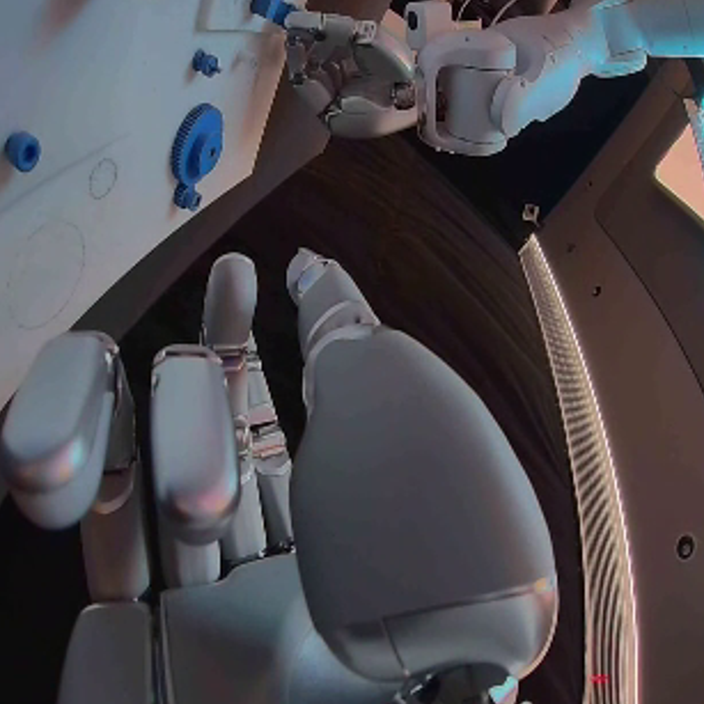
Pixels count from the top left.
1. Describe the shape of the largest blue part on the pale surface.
It is a round disc with small teeth around its edge.
2. Camera-wise, point (535, 267) or the gear seen at (198, 141), which is closer?
the gear seen at (198, 141)
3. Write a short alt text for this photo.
A grey robotic hand in the foreground, with a second robot hand and blue gear parts on a pale tabletop beyond it.
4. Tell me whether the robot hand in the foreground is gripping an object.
No, the hand in the foreground is not gripping anything.
